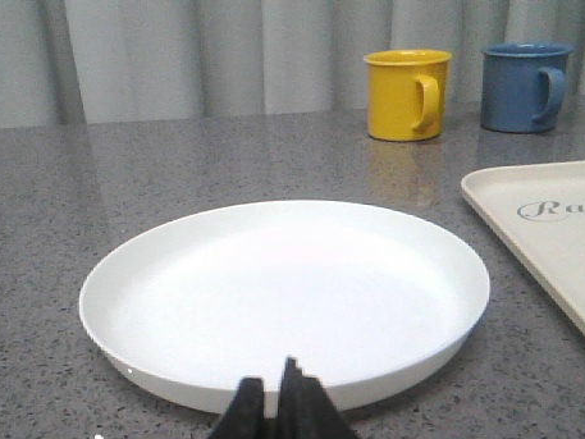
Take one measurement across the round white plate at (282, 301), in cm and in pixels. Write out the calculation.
Actual size ≈ 16.9 cm
Edges: (81, 321), (489, 292)
Size in the image = √((489 - 81)² + (321 - 292)²) = 409 px
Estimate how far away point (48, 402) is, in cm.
24.6
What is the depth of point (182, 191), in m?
0.476
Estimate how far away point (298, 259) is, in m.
0.349
